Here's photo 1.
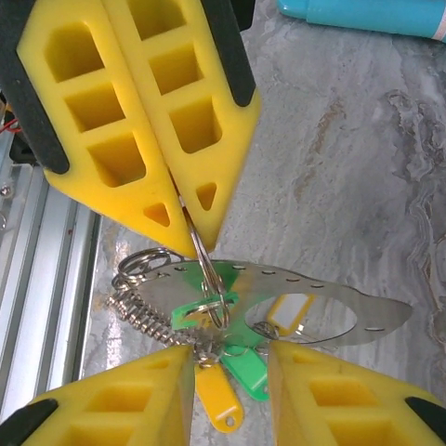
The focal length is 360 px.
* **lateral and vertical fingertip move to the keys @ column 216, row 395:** left 0.8 cm / down 13.4 cm
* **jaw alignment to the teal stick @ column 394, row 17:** right 16.9 cm / up 10.6 cm
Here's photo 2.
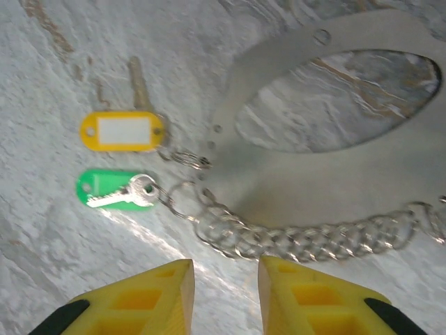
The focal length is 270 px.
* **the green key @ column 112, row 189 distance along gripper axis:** 6.8 cm
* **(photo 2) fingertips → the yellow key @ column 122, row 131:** 10.2 cm
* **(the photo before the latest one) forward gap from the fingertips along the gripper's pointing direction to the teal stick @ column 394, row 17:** 34.8 cm
